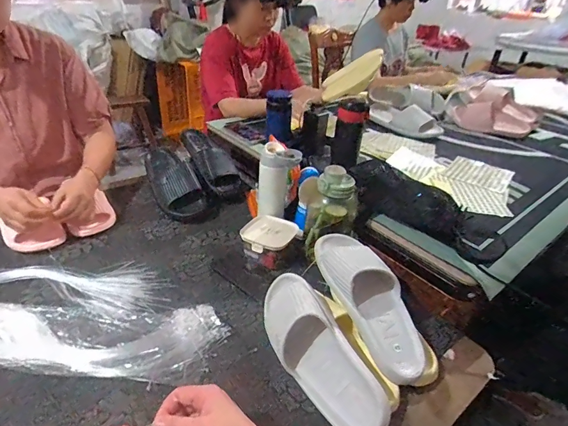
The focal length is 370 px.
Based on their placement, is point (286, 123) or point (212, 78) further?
point (212, 78)

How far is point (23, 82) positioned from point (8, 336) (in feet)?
2.145

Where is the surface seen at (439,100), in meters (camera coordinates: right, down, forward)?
(0.601, -0.437, 1.419)

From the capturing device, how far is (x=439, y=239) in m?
0.741

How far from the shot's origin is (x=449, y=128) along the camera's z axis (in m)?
1.272

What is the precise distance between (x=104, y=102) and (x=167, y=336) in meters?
0.745

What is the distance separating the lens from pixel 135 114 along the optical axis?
2.606 metres

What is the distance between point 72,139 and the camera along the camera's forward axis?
3.320ft

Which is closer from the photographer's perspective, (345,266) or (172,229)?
(345,266)

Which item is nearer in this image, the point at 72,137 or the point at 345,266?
the point at 345,266

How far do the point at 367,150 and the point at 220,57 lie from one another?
2.205ft

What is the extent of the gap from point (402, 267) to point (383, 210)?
0.127 m

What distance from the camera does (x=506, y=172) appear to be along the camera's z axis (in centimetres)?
101.0

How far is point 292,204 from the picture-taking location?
93.4 cm

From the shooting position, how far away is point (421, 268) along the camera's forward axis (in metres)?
0.722

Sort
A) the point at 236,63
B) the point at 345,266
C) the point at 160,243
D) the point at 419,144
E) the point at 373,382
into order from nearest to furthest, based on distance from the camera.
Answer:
1. the point at 373,382
2. the point at 345,266
3. the point at 160,243
4. the point at 419,144
5. the point at 236,63

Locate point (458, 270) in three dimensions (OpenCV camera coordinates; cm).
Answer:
(32.0, 10.6, 66.9)

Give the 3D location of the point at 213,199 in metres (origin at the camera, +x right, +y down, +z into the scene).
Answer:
(-0.184, -0.034, 0.961)

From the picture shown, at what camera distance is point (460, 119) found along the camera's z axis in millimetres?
1419

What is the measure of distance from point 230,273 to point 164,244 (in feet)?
0.609

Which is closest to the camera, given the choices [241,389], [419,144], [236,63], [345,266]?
[241,389]

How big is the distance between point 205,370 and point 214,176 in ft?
1.871

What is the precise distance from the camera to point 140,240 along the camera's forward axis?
84.9 centimetres
